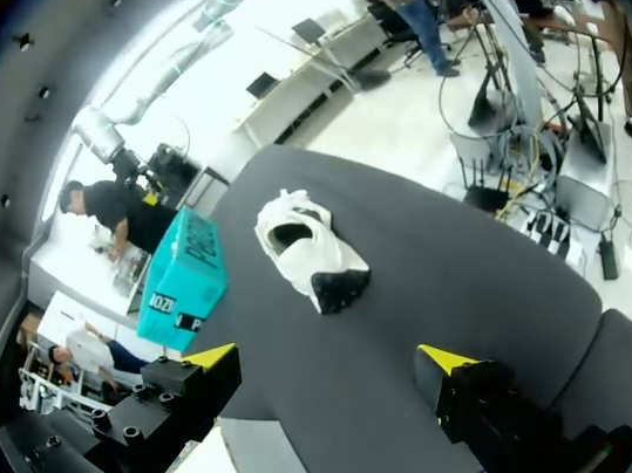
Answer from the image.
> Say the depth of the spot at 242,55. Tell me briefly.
The camera is separated from the spot at 242,55 by 248.5 cm.
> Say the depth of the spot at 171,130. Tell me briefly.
The camera is separated from the spot at 171,130 by 252.4 cm.
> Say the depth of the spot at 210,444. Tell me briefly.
The camera is separated from the spot at 210,444 by 21.2 cm.
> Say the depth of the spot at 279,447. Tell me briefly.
The camera is separated from the spot at 279,447 by 23.4 cm.
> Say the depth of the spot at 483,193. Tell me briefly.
The camera is separated from the spot at 483,193 by 90.0 cm.
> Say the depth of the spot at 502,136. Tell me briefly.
The camera is separated from the spot at 502,136 by 73.8 cm.
